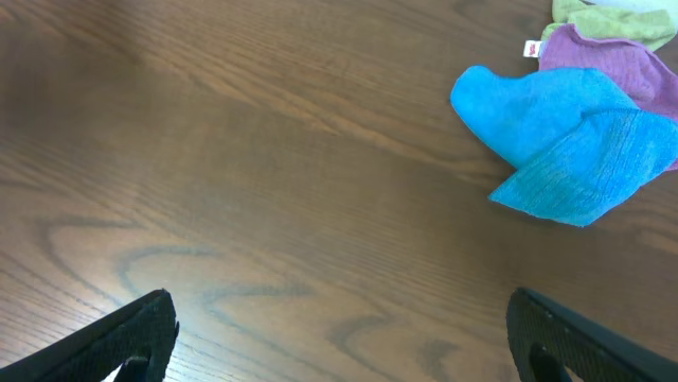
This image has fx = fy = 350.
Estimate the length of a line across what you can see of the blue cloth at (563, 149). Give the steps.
True size ≈ 18.1 cm
Opposite edges: (562, 222), (565, 69)
Apparent size = sqrt((565 - 562)^2 + (222 - 69)^2) = 153 px
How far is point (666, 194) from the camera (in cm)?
41.8
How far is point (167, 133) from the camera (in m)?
0.405
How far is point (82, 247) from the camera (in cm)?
35.9
